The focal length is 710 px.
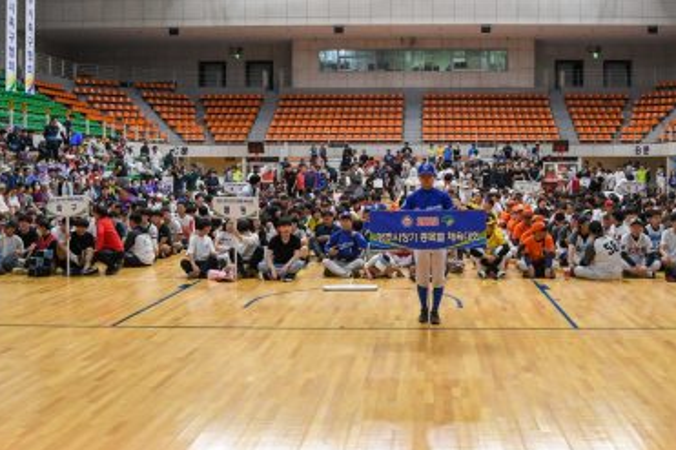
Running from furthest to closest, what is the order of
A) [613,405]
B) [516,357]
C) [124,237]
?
1. [124,237]
2. [516,357]
3. [613,405]

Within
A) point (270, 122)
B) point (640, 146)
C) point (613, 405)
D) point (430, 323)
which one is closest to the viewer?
point (613, 405)

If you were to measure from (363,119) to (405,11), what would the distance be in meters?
5.80

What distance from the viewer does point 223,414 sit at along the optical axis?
5132 millimetres

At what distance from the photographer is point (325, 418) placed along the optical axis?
16.4 ft

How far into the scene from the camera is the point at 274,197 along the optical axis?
18342 millimetres

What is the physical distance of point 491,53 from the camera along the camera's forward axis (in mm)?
38440

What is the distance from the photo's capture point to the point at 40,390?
5.79 metres

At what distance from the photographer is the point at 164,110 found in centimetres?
3791

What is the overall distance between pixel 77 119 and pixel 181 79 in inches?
461

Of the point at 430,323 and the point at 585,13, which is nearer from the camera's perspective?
the point at 430,323

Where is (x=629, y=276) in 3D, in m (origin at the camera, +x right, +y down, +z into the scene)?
(4.68, 0.83, 11.09)

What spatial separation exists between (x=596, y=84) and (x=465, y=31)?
9.10 metres

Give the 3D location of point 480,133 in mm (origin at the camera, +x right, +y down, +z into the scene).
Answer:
(6963, -4456, 34141)

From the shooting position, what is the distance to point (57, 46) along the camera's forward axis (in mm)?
41146

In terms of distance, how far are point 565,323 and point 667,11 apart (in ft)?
98.0

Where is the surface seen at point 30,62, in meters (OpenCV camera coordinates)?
(-9.95, -5.33, 24.23)

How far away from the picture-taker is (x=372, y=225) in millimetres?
8198

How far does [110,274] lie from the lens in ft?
40.4

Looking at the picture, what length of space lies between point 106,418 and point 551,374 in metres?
3.40

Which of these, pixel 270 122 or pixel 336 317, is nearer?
pixel 336 317

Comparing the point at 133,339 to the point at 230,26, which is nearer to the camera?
the point at 133,339

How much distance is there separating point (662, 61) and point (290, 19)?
20923 millimetres
